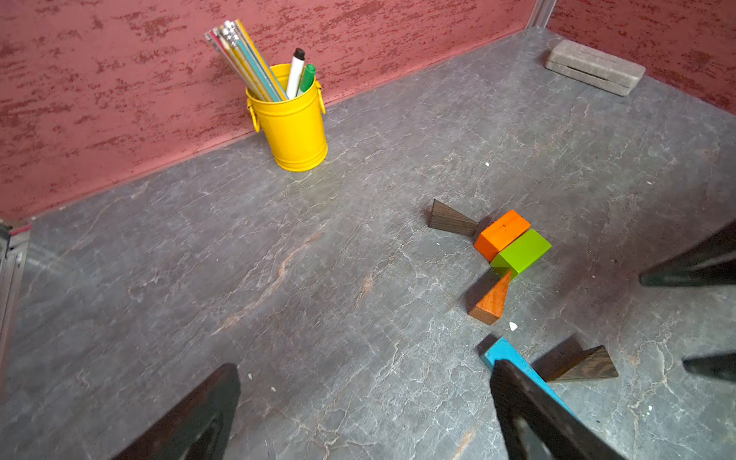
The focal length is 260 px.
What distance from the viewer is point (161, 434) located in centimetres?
6.4

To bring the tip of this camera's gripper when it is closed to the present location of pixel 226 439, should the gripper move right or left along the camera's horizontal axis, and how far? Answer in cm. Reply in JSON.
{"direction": "left", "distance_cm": 4.7}

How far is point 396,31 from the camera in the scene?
20.30 inches

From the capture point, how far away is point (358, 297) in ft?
1.02

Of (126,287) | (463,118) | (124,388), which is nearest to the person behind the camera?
(124,388)

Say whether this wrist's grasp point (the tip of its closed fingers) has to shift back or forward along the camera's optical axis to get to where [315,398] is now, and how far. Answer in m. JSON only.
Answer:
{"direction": "forward", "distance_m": 0.164}

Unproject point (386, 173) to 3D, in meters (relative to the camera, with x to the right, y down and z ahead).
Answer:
(0.034, -0.083, 0.417)

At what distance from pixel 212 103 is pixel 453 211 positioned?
427mm

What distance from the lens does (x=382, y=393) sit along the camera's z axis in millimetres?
260

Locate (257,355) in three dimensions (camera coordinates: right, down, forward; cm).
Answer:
(-11.8, 13.0, 28.2)

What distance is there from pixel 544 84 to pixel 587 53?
101 millimetres

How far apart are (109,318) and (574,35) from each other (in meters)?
1.06

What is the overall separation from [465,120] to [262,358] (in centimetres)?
48.0

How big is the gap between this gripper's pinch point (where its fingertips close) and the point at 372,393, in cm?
19.6

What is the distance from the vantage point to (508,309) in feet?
0.98

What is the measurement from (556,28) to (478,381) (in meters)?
0.85

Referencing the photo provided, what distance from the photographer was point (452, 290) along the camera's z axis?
0.31 meters

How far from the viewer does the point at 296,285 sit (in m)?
0.32

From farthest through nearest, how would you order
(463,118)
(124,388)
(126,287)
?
1. (463,118)
2. (126,287)
3. (124,388)

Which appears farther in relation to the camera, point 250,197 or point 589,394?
point 250,197

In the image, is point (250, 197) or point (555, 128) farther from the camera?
point (555, 128)

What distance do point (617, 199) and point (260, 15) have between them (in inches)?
23.14

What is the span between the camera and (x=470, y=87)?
53.5 cm

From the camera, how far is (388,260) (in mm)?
336

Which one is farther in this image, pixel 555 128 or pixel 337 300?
pixel 555 128

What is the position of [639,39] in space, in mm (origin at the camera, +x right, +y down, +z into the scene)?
(594, -383, 559)

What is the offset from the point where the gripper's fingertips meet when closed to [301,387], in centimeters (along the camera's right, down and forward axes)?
(-6.5, 10.2, 17.0)
